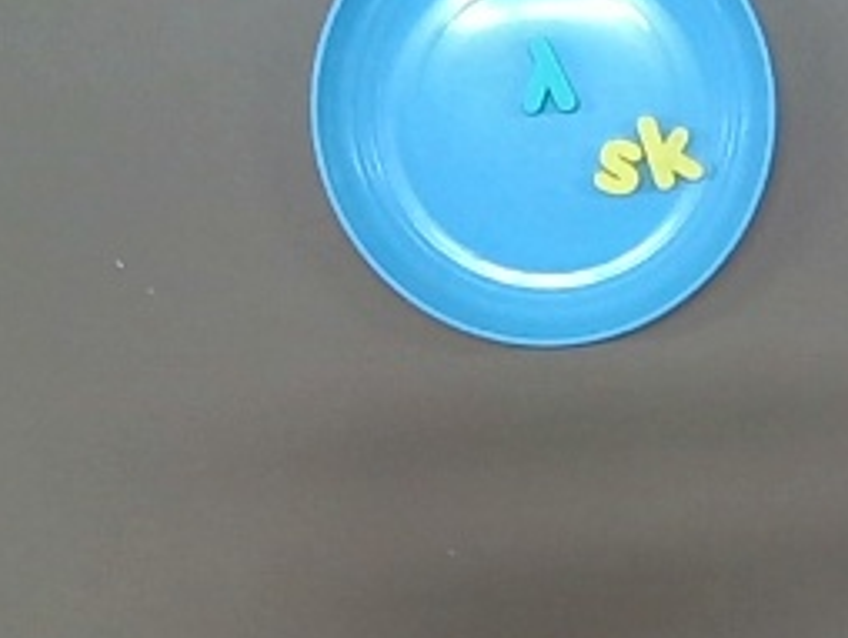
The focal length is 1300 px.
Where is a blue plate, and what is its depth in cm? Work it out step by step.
Location: (545, 95)
Endpoints: (312, 110), (772, 110)
Size in the image = 772 − 312 = 460 px
Physical size ≈ 19.6 cm
Distance = focal length × physical size ÷ size in the image = 1300 × 19.6 ÷ 460 = 55.4 cm
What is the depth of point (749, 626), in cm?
61.9
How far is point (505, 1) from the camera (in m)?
0.553
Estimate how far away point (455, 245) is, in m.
0.576
